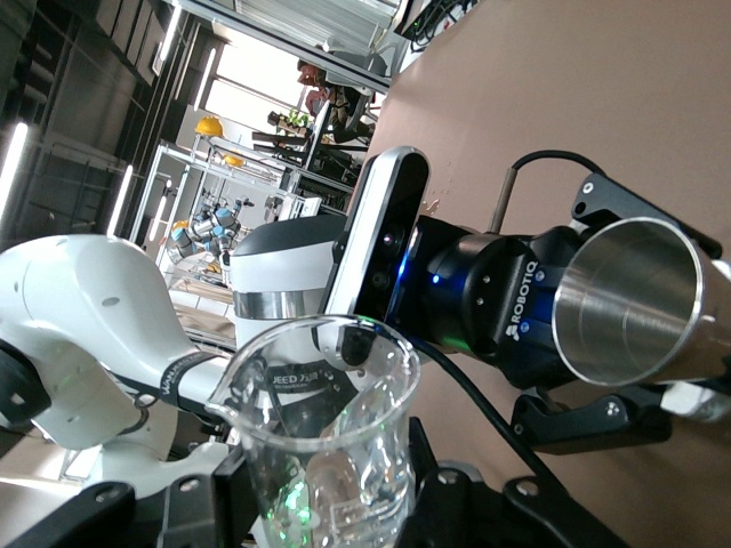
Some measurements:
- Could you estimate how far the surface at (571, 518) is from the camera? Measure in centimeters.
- Roughly 9.6 centimeters
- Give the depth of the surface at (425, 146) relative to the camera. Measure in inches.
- Roughly 35.4 inches
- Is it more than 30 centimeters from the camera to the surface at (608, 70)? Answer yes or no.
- Yes
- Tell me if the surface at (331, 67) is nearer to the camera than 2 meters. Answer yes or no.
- Yes
